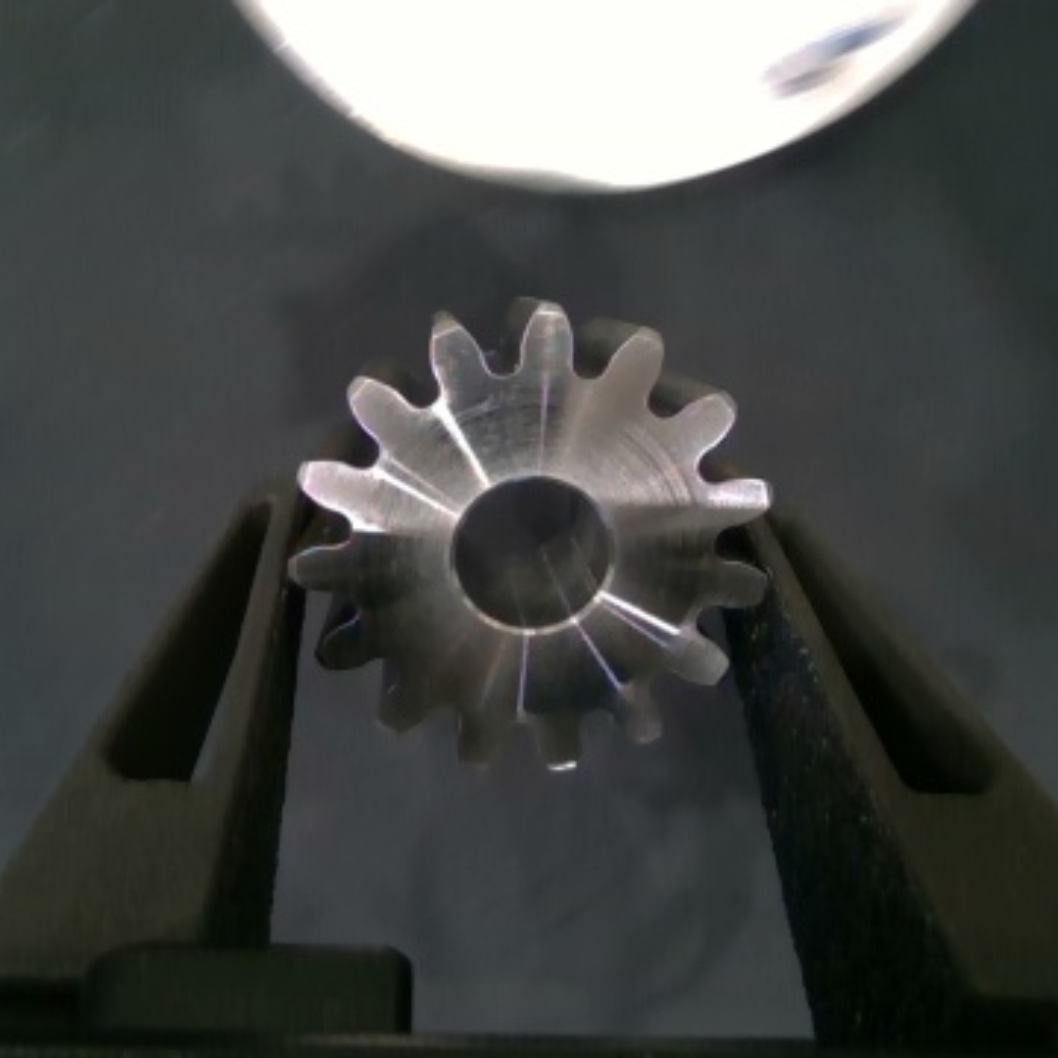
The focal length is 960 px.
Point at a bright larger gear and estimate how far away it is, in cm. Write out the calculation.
Location: (536, 559)
Edge pixels: (512, 728), (553, 307)
Size in pixels = sqrt((553 - 512)^2 + (728 - 307)^2) = 423 px
True size ≈ 4.5 cm
Depth = focal length * true size / size in pixels = 960 * 4.5 / 423 = 10.2 cm
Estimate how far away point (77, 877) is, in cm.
6.8
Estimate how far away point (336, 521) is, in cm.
10.5
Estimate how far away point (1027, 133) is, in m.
0.168
